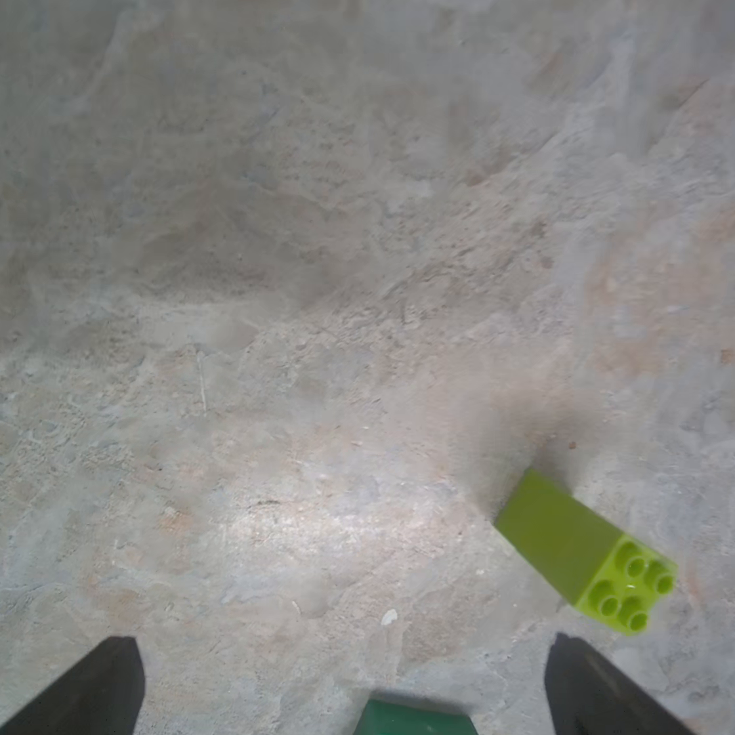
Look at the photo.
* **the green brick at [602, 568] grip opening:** 3.0 centimeters.
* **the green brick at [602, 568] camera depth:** 15.3 centimeters.
